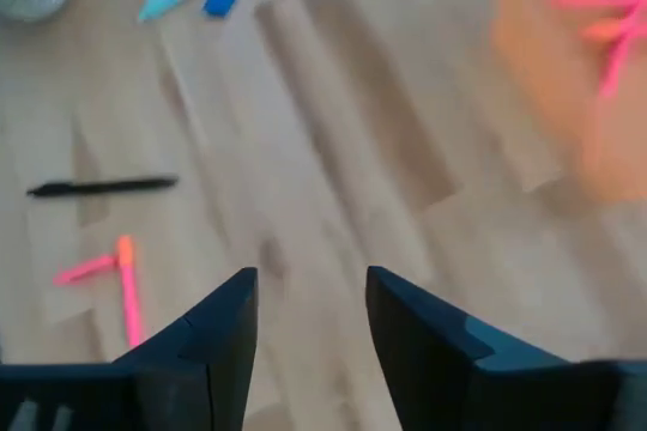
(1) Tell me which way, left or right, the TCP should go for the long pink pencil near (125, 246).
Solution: left
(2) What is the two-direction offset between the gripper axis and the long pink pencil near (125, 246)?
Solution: left: 143 mm and down: 82 mm
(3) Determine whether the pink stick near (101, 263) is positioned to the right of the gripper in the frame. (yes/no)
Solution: no
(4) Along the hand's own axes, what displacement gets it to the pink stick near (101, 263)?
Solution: left: 163 mm, down: 96 mm and forward: 195 mm
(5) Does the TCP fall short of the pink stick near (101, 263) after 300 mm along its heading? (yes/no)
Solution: no
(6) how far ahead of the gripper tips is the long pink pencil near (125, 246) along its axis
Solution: 202 mm
